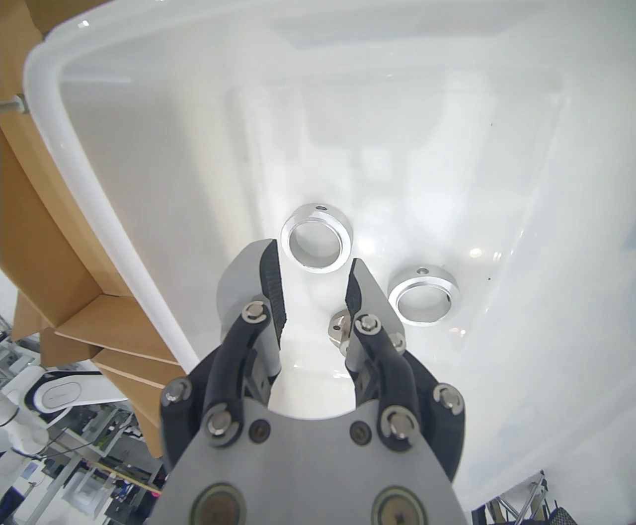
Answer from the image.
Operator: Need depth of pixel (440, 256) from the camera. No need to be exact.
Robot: 160mm
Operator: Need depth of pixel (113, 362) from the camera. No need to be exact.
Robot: 272mm
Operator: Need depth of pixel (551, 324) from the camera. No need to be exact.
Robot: 165mm
